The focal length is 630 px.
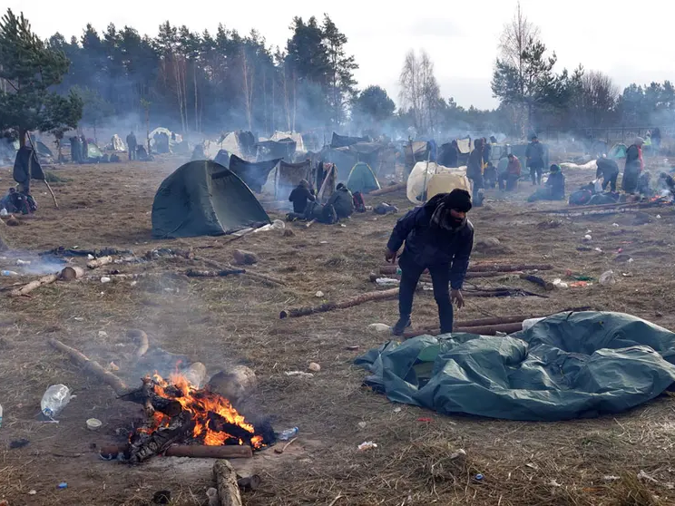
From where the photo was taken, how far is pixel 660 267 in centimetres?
906

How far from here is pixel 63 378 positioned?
16.9 feet

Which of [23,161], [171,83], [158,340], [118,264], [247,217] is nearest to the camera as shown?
[158,340]

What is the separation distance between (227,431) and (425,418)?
1320mm

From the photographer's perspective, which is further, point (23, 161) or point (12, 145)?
point (12, 145)

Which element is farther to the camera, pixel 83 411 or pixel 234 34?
pixel 234 34

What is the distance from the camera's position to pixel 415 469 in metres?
3.54

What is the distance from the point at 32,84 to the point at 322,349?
1678 cm

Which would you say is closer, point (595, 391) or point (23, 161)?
point (595, 391)

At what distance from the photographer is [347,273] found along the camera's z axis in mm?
9250

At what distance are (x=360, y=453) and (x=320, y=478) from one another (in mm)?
373

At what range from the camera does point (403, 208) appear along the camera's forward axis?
17.2 metres

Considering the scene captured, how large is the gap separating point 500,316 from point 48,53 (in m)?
17.3

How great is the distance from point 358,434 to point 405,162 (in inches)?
861

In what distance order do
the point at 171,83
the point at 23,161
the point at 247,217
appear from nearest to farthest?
the point at 247,217
the point at 23,161
the point at 171,83

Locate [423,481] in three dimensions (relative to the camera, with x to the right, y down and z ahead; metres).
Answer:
(0.46, 1.24, 3.43)

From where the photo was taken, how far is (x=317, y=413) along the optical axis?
456cm

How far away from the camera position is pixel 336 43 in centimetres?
4928

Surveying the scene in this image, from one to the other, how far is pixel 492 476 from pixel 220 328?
12.6 feet

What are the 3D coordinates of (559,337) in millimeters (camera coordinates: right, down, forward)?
(1823, 697, 5206)

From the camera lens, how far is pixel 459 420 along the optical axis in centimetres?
421

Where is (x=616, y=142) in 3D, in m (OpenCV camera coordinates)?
(13.75, -5.43, 31.22)

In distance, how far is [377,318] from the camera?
22.3 ft
